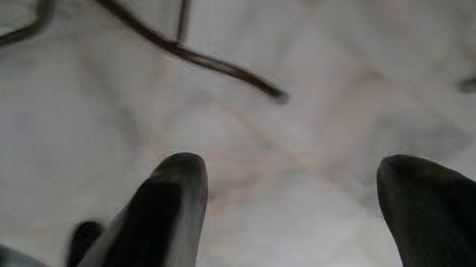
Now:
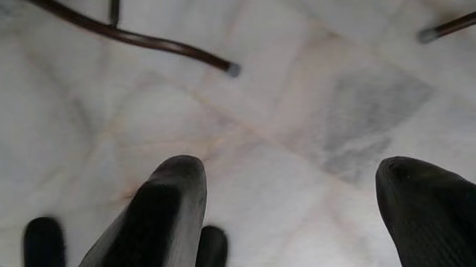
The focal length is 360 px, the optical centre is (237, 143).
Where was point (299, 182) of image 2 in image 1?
[336, 214]
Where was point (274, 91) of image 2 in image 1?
[318, 122]
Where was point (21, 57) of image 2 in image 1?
[76, 62]
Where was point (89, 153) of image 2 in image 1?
[134, 162]
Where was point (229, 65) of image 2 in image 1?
[277, 92]
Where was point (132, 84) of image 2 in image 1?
[182, 100]
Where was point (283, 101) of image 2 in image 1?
[327, 133]
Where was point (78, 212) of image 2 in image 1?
hidden
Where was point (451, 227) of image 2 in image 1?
on the gripper
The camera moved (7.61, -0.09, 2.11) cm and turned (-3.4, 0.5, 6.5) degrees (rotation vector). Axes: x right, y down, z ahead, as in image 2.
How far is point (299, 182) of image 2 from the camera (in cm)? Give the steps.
Same point in image 1: (336, 214)
Lens distortion: small
With the camera's turn undone = (336, 214) rotated by (3.4, -0.5, -6.5) degrees = (338, 181)
Parallax in x = 338 - 299 = 39 px
Pixels from centre = 338 - 237 = 101 px
Depth = (focal length × move right - pixels from centre × move ahead) / parallax = (360 × 7.61 - 101 × 2.11) / 39 = (2739.6 - 213.11) / 39 = 2526.49 / 39 = 64.8 cm
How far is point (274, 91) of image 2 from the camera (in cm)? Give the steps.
Same point in image 1: (318, 122)
Lens distortion: small
With the camera's turn undone = (318, 122) rotated by (3.4, -0.5, -6.5) degrees = (311, 92)
Parallax in x = 311 - 274 = 37 px
Pixels from centre = 311 - 237 = 74 px
Depth = (focal length × move right - pixels from centre × move ahead) / parallax = (360 × 7.61 - 74 × 2.11) / 37 = (2739.6 - 156.14) / 37 = 2583.46 / 37 = 69.8 cm
